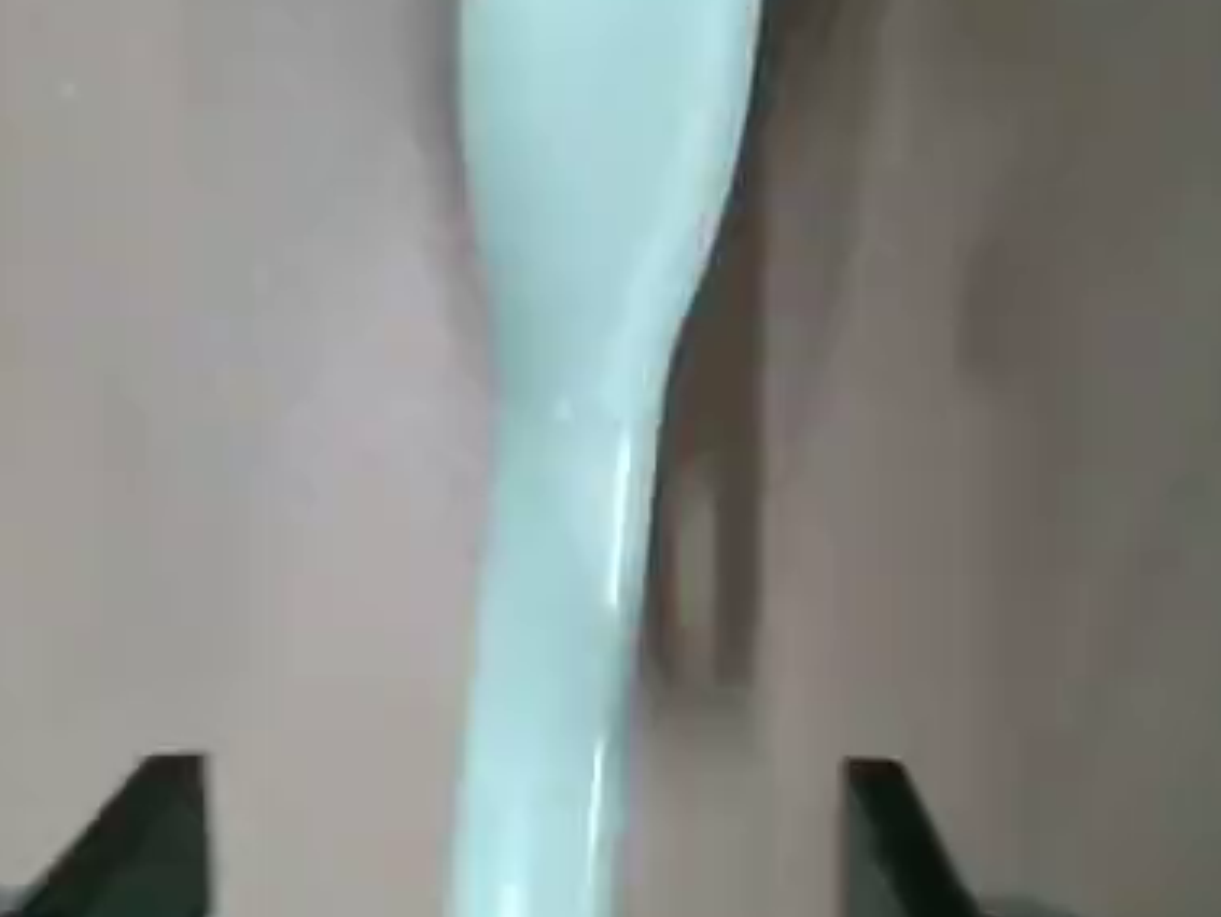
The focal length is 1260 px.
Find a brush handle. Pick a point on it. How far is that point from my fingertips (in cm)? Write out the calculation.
Where the fingertips would meet: at (530, 792), depth ~ 15.6 cm
Brush handle: at (544, 757), depth ~ 17.5 cm
Ahead = object depth - fingertip depth = 17.5 - 15.6 = 1.9 cm
Right of the fingertips ~ 0.1 cm
Down from the fingertips ~ 0.1 cm
Straight-line distance = sqrt(ahead**2 + right**2 + down**2) = sqrt(1.9**2 + 0.1**2 + 0.1**2) = 1.9 cm
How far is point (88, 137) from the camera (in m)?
0.225
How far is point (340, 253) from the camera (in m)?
0.226
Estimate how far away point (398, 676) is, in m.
0.255
